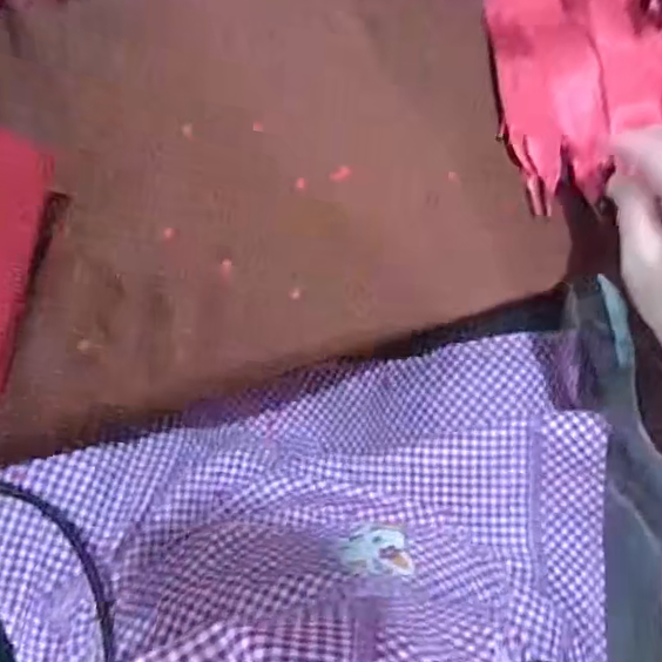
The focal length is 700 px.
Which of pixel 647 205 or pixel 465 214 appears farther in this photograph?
pixel 465 214

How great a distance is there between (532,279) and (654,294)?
0.095 meters

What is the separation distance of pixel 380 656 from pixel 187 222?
27.0 cm

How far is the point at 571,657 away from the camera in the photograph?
15.44 inches

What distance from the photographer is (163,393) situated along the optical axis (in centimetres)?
41.7

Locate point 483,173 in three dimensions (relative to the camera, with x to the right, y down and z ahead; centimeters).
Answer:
(9.3, -9.4, 42.0)

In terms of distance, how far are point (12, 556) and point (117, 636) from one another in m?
0.092

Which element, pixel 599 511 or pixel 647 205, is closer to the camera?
pixel 647 205

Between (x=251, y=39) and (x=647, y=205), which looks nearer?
(x=647, y=205)

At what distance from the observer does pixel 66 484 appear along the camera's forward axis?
1.433 ft

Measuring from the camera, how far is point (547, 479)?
436 mm

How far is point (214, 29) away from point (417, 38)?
12.3 centimetres

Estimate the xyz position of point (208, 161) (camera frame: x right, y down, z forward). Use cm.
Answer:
(-7.1, -9.9, 42.7)

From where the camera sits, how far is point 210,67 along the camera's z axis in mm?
436

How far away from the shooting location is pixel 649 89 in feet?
1.336

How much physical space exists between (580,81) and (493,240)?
0.107 metres

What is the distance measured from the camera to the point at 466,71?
0.432 metres

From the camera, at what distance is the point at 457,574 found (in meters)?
0.380

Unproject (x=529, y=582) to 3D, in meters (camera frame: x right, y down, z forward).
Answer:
(0.124, 0.156, 0.412)

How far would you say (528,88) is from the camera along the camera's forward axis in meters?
0.423

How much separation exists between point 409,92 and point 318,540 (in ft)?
0.906
